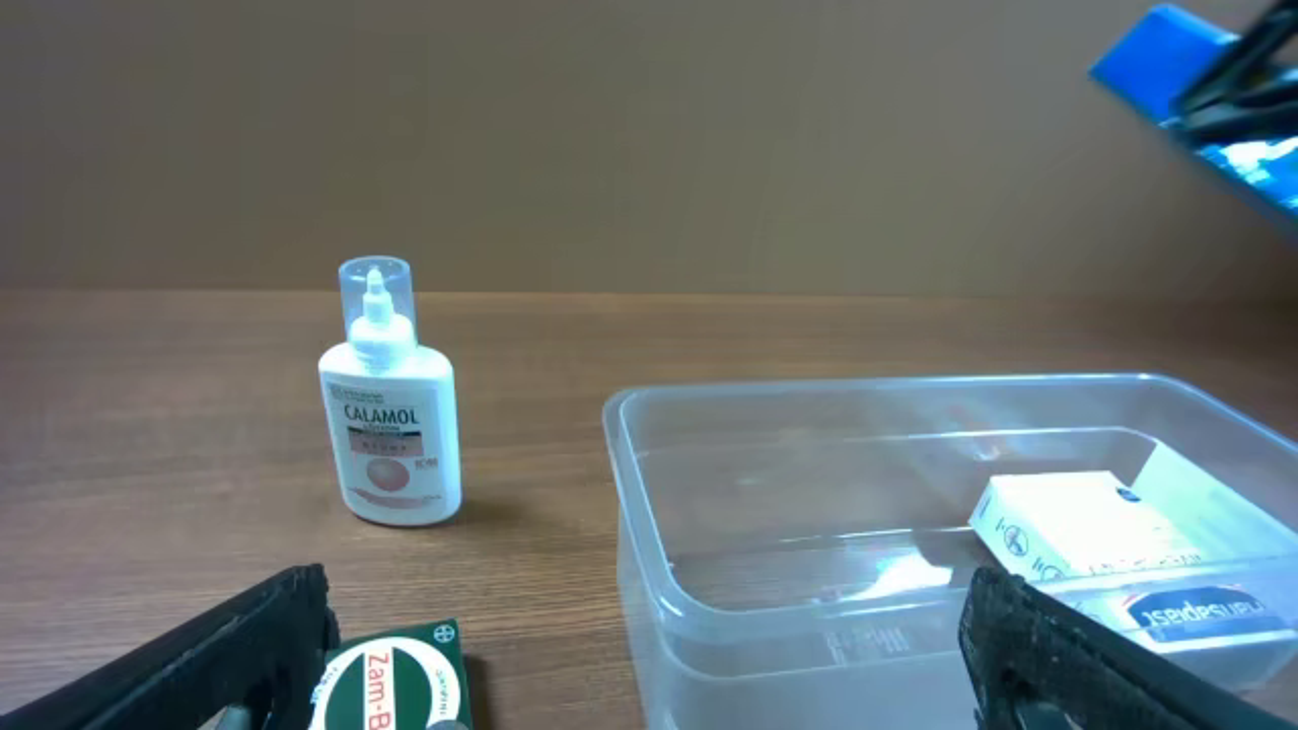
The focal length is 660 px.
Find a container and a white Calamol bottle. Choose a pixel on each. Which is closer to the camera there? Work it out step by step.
Container: at (800, 485), depth ≈ 34.0 cm
White Calamol bottle: at (386, 376), depth ≈ 29.4 cm
Depths: 29.4 < 34.0
Closer to the camera: white Calamol bottle
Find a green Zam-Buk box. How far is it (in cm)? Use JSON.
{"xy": [394, 686], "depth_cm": 23.6}
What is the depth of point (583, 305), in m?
0.61
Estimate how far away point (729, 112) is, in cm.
57.2
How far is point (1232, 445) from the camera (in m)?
0.32
